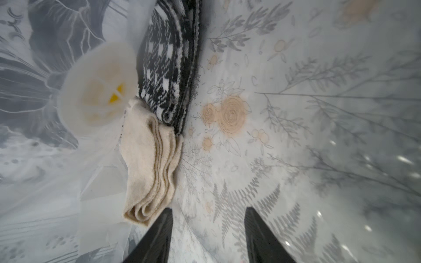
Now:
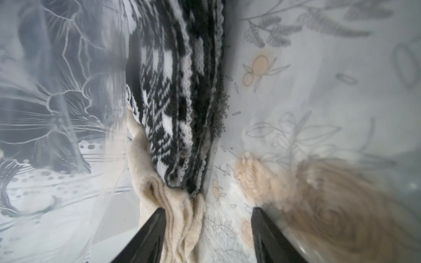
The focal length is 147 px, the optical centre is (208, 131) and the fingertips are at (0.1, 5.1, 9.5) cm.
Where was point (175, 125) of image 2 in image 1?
[170, 84]
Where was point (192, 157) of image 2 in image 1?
[178, 105]
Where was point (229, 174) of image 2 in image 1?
[198, 117]
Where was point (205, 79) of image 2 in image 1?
[188, 60]
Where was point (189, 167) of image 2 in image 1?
[176, 112]
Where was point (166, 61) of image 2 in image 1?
[169, 49]
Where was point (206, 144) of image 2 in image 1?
[186, 98]
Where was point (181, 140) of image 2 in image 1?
[173, 94]
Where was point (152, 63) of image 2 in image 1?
[157, 51]
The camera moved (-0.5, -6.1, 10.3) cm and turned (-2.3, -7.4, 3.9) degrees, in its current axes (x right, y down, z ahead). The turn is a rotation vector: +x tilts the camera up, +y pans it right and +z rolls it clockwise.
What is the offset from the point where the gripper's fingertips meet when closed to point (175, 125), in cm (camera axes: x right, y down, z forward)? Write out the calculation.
Same point in image 1: (170, 84)
Lens distortion: small, but non-square pixels can throw off triangulation
Depth by eye ≈ 11.0 cm
Right of the camera = (x - centre x) · depth / focal length = (175 - 208) · 11.0 / 147 = -2.5 cm
Down from the camera = (y - centre y) · depth / focal length = (125 - 131) · 11.0 / 147 = -0.4 cm
Offset = (right, down, depth) - fingertips = (-2.5, -0.4, 11.0) - (0.1, 5.1, 9.5) = (-2.6, -5.5, 1.5) cm
If I closed now, would that point be between the fingertips? no
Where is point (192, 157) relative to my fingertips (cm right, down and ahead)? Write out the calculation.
Same point in image 1: (178, 105)
Lens distortion: small, but non-square pixels can throw off triangulation
Depth by eye ≈ 11.9 cm
Right of the camera = (x - centre x) · depth / focal length = (192 - 208) · 11.9 / 147 = -1.3 cm
Down from the camera = (y - centre y) · depth / focal length = (157 - 131) · 11.9 / 147 = 2.1 cm
Offset = (right, down, depth) - fingertips = (-1.3, 2.1, 11.9) - (0.1, 5.1, 9.5) = (-1.4, -3.0, 2.4) cm
If I closed now, would that point be between the fingertips? no
